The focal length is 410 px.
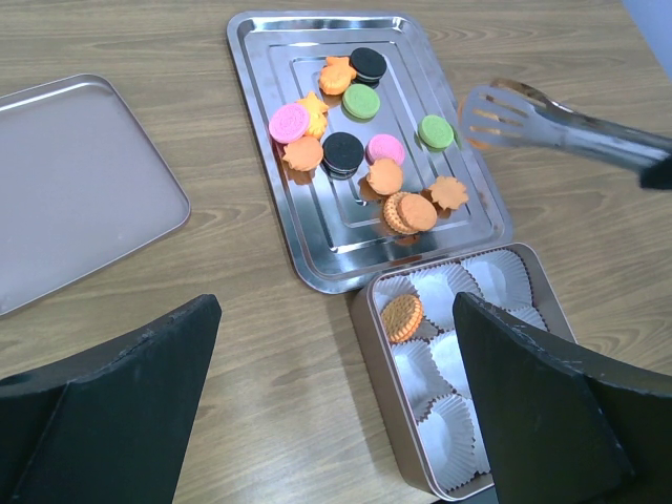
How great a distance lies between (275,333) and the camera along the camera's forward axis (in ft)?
1.21

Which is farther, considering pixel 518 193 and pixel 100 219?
pixel 518 193

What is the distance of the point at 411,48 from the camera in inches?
21.02

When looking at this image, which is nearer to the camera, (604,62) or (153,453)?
(153,453)

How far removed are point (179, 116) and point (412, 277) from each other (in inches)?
11.20

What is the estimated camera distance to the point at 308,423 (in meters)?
0.35

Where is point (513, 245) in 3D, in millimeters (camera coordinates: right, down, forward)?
(175, -10, 410)

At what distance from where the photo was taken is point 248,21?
0.46 meters

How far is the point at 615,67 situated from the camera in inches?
25.69

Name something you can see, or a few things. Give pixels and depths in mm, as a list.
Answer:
- steel tray (326, 226): 417 mm
- flat pan (83, 177): 366 mm

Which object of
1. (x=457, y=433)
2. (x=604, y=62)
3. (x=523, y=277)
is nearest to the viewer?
(x=457, y=433)

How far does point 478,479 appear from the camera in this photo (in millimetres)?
339

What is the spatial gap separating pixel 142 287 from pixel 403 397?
0.782 ft

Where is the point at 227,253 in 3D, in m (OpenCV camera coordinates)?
(-0.104, -0.002, 0.381)

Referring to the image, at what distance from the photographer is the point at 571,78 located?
61.1cm

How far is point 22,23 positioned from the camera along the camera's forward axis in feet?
1.31

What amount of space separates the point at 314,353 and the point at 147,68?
1.105 ft

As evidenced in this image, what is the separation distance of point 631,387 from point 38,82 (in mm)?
497
